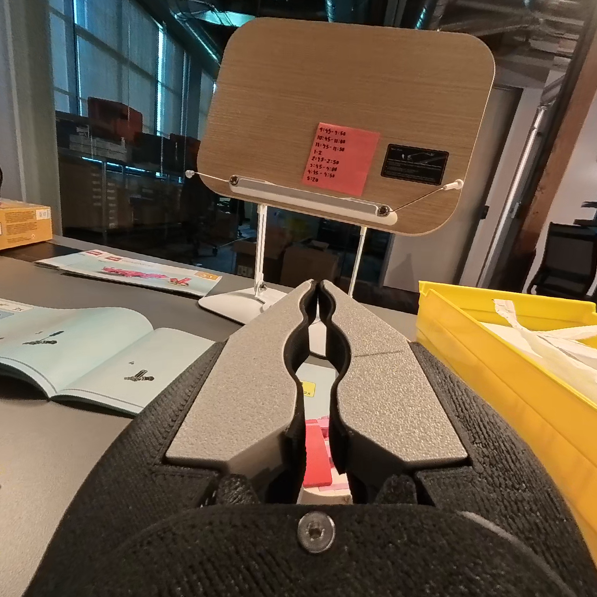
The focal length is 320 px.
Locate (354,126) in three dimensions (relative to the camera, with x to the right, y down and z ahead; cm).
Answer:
(7.1, -20.7, 39.1)

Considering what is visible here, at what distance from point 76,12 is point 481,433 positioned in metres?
5.115

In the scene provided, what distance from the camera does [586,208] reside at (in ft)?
12.541

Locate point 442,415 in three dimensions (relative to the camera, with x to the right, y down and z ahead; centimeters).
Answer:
(3.4, 2.7, 7.0)

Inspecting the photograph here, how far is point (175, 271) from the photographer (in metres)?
0.561

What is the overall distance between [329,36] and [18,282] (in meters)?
0.485

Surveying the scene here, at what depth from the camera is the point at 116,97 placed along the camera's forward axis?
4.232 m

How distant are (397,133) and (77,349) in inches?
15.42

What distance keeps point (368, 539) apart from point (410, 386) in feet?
0.128

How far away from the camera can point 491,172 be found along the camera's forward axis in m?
3.573

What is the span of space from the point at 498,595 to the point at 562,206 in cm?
524.7

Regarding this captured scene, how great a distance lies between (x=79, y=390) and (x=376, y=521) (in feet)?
0.806

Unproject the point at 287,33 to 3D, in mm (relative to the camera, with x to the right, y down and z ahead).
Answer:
(-12, -336, 424)

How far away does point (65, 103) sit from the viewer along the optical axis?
3.585 m

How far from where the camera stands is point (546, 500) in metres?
0.053

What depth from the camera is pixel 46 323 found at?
0.306 meters

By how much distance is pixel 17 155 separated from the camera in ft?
9.308

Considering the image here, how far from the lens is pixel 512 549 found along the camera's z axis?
44 millimetres
